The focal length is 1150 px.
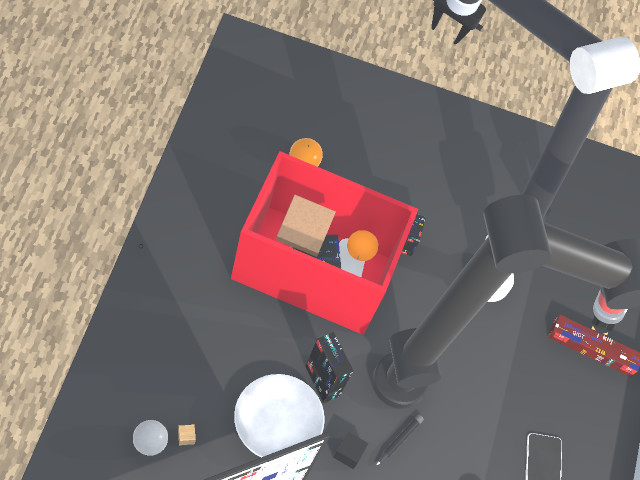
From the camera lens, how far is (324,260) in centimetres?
231.8

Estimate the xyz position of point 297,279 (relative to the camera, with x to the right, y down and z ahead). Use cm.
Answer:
(-4.5, 7.9, 228.4)

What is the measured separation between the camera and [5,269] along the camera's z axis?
3.072m

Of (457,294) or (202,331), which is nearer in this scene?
(457,294)

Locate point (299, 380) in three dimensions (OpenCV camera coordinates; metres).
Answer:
(-0.041, 0.279, 2.284)

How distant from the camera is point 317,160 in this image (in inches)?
98.34

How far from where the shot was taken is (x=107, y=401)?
2240mm

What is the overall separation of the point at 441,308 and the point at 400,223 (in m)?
0.382

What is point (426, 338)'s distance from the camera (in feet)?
6.823

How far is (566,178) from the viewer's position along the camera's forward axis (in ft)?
8.662

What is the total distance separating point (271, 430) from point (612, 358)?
73.6 cm

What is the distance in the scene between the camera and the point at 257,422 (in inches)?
89.15

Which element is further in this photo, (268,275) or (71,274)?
(71,274)

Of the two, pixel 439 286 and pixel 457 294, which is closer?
pixel 457 294

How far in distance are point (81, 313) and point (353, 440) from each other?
1092mm

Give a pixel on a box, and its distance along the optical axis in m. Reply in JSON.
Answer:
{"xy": [305, 225], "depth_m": 2.285}

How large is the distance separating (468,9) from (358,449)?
0.872 m

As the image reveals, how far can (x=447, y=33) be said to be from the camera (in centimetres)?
365.9
